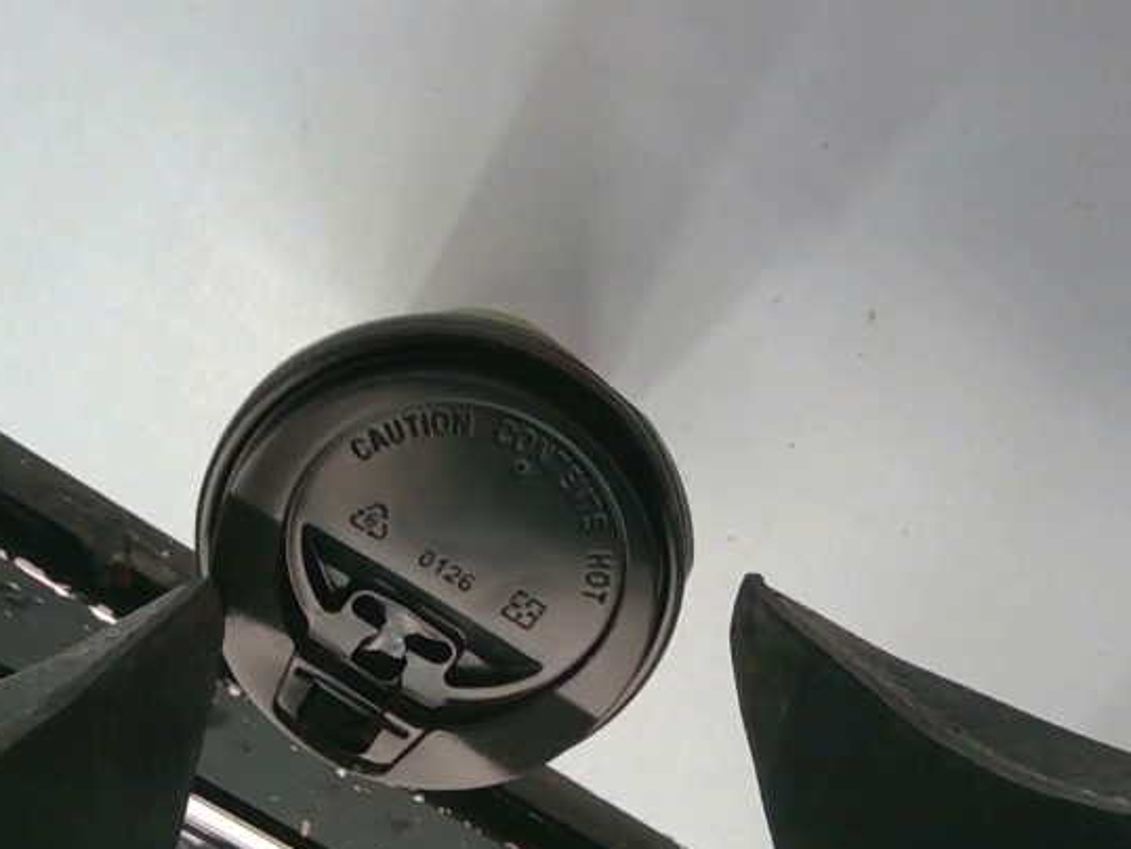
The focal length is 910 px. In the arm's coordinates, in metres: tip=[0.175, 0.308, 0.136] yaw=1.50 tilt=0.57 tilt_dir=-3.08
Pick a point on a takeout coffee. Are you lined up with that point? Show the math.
Takeout coffee: at (442, 551)
Going straight down, the gripper lands at: (476, 589)
Error right in the picture: about -0.005 m
Error up in the picture: about 0.007 m
Picture right, in the arm's axes = (cos(yaw), sin(yaw)) = (cos(1.50), sin(1.50)) = (0.071, 0.997)
Picture up, in the arm's axes = (-sin(yaw), cos(yaw)) = (-0.997, 0.071)
Move = error right * picture right + error up * picture up = -0.005 * (0.071, 0.997) + 0.007 * (-0.997, 0.071) = (-0.007, -0.004) m
New position = tip + move = (0.175, 0.308) + (-0.007, -0.004) = (0.168, 0.304) m
Distance to move = sqrt((-0.007)^2 + (-0.004)^2) = 0.008 m
Lined up (within 0.02 m)? 0.008 < 0.02, so yes
